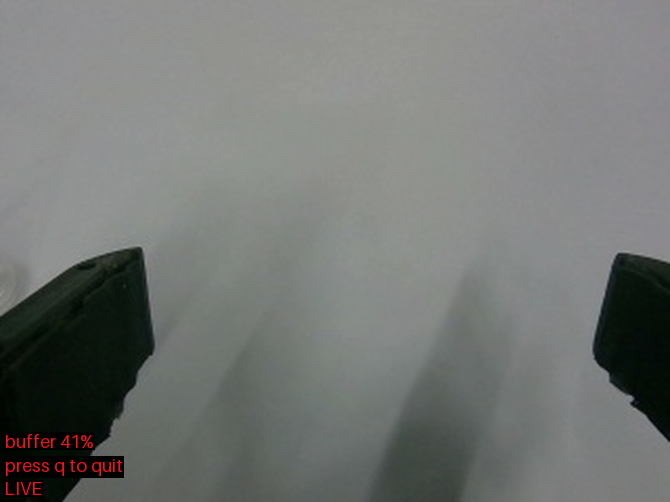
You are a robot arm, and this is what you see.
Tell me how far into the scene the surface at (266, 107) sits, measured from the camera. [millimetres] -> 167 millimetres.
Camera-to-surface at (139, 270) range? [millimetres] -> 86 millimetres.
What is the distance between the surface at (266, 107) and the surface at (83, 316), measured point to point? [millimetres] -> 117 millimetres.
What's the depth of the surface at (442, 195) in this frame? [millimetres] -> 158 millimetres.
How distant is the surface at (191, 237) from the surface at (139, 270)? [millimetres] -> 55 millimetres.
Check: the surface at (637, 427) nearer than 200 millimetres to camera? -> Yes.
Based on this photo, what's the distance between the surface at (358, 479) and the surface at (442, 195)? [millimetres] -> 94 millimetres.
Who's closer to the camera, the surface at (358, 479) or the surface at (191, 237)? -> The surface at (358, 479).
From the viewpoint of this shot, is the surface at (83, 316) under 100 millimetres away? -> Yes.
